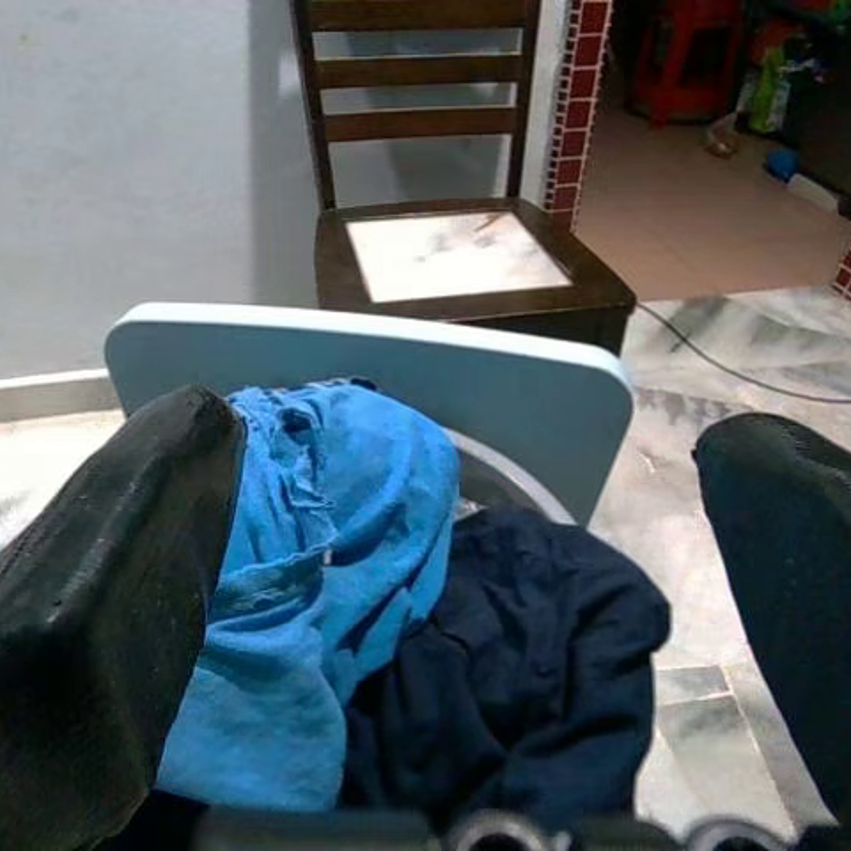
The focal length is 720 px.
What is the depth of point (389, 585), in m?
0.35
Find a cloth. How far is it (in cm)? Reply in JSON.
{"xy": [383, 465], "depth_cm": 38.8}
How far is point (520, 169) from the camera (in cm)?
119.6
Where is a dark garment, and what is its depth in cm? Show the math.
Pixel: (513, 704)
Endpoints: (477, 809), (549, 522)
Apparent span = sqrt((549 - 477)**2 + (809 - 522)**2) = 296 px
Real span ~ 15.0 cm
Depth = focal length * real span / apparent span = 720 * 15.0 / 296 = 36.5 cm
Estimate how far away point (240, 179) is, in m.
1.22
